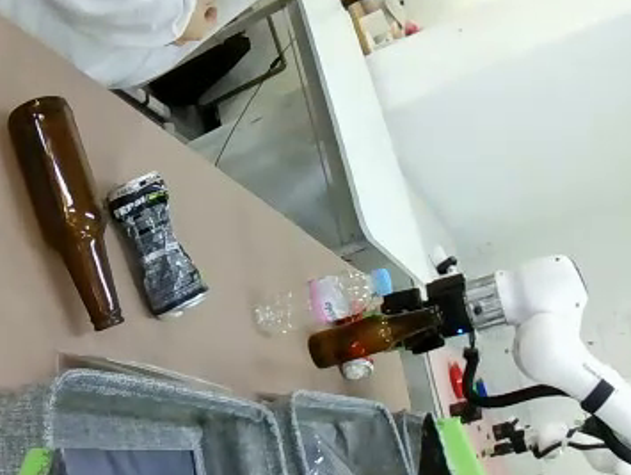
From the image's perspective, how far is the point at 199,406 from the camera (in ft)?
1.670

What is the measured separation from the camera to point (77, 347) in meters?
0.483

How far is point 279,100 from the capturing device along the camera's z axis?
8.650ft

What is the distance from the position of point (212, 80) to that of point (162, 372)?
2597 millimetres

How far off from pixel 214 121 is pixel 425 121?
1.037 m

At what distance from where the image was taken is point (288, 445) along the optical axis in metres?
0.587

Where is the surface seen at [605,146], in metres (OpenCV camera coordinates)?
(1.387, -0.439, 2.858)

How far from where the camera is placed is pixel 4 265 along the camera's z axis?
0.441 meters

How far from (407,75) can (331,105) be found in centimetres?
91.6

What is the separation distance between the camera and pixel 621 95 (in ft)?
8.414

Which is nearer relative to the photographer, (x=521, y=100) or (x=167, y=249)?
(x=167, y=249)

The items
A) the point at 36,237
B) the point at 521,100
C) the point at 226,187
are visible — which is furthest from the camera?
the point at 521,100

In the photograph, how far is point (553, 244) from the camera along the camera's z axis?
3.383m

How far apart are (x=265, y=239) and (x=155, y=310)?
1.140 feet

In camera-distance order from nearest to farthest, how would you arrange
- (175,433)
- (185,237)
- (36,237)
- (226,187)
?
1. (36,237)
2. (175,433)
3. (185,237)
4. (226,187)

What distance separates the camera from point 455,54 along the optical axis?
2493mm

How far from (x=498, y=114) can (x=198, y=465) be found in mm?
2381

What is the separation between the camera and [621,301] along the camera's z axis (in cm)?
308.5

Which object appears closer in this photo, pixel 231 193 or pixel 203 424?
pixel 203 424

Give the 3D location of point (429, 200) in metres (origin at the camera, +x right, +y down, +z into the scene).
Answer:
(0.557, -0.184, 3.120)

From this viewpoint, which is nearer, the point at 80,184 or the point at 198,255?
the point at 80,184

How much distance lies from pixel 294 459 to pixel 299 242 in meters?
0.482

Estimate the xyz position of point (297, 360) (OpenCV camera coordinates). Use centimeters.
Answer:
(-2.2, 16.5, 86.0)
